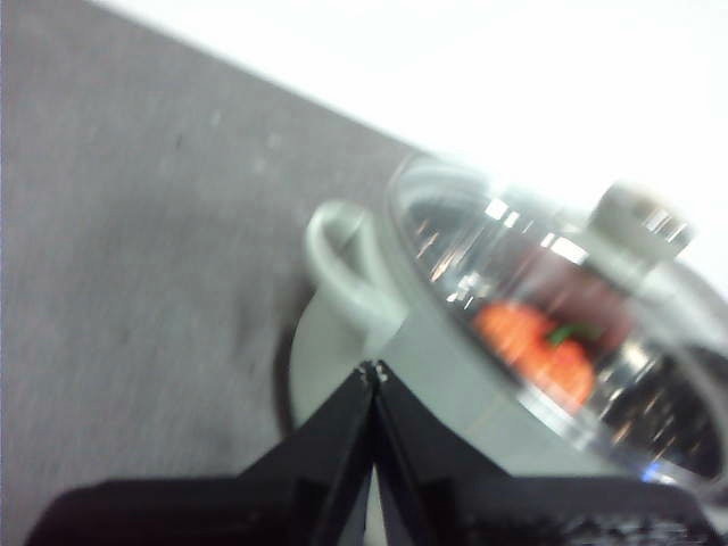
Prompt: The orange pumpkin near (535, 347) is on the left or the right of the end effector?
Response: Right.

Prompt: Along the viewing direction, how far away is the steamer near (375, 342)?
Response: ~0.221 metres.

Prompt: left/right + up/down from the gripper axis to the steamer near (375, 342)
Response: 0.002 metres right, 0.034 metres down.

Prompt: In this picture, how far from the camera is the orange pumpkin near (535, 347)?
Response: ~0.296 metres.

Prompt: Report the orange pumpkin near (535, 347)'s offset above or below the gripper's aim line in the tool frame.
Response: 0.071 metres down.

